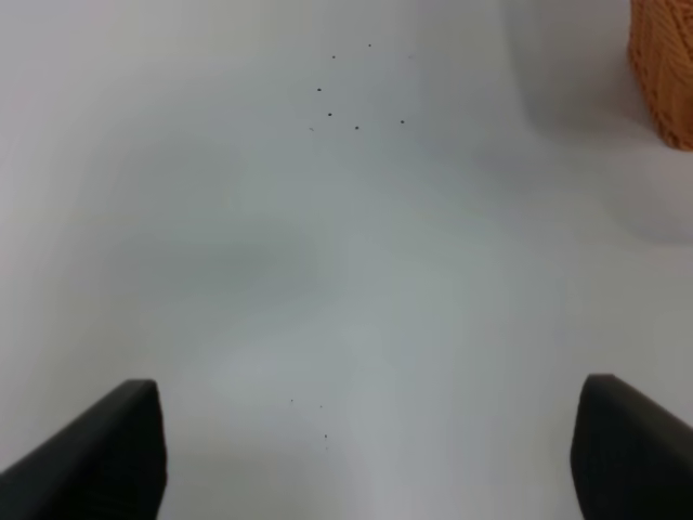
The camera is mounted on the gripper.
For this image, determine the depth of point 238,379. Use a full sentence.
The camera is separated from point 238,379 by 38.1 centimetres.
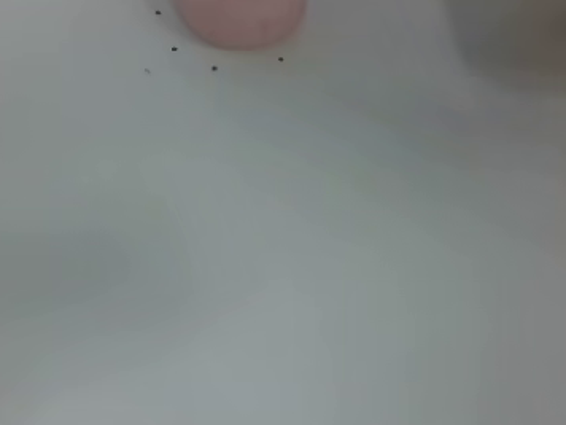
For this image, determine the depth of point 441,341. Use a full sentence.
The camera is separated from point 441,341 by 40.8 centimetres.
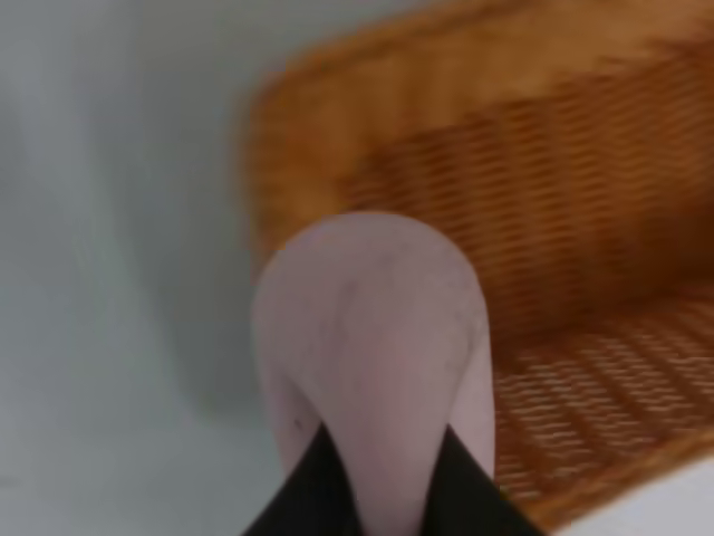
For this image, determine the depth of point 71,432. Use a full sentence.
The camera is separated from point 71,432 by 31.2 centimetres.
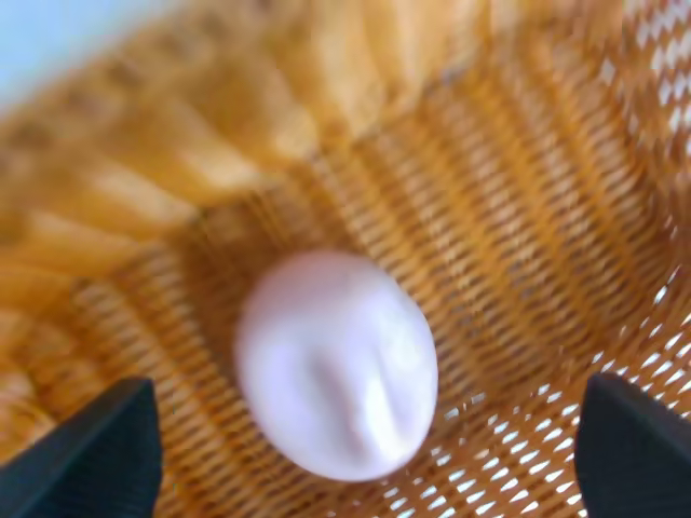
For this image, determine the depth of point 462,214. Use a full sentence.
The camera is separated from point 462,214 by 25.2 centimetres.
